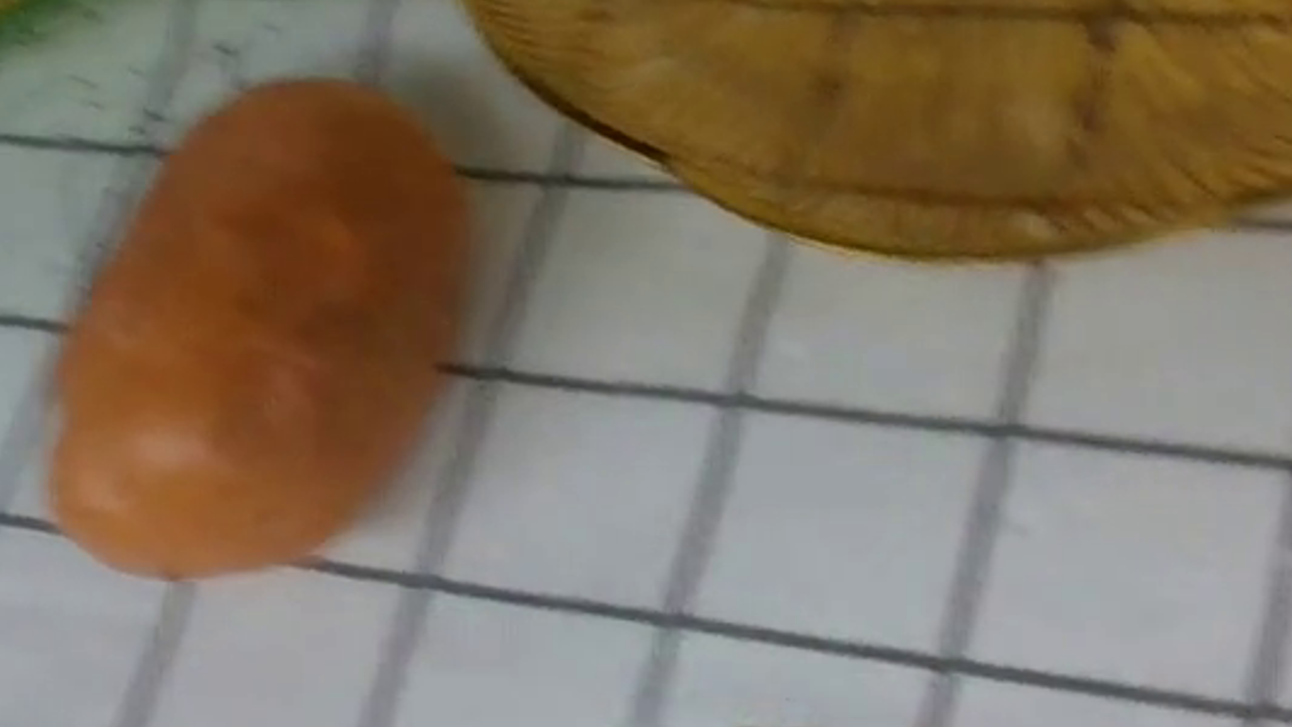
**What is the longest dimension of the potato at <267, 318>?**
Approx. 9.2 cm.

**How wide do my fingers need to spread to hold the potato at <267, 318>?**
Approx. 6.0 cm.

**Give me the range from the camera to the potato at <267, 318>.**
Approx. 35.8 cm.

